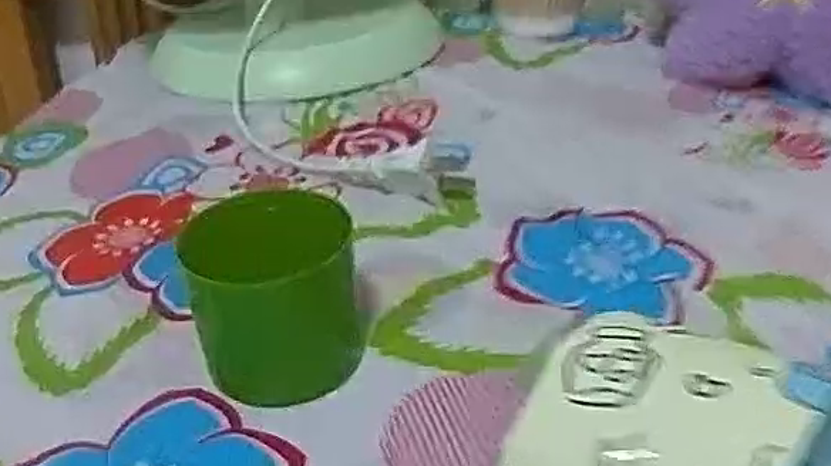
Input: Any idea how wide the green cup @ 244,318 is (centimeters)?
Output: 4.7
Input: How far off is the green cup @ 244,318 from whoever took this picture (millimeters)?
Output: 232
